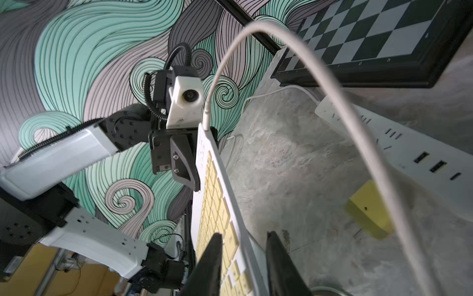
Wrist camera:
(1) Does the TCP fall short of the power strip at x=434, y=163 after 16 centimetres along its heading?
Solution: No
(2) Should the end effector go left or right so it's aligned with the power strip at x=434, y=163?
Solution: right
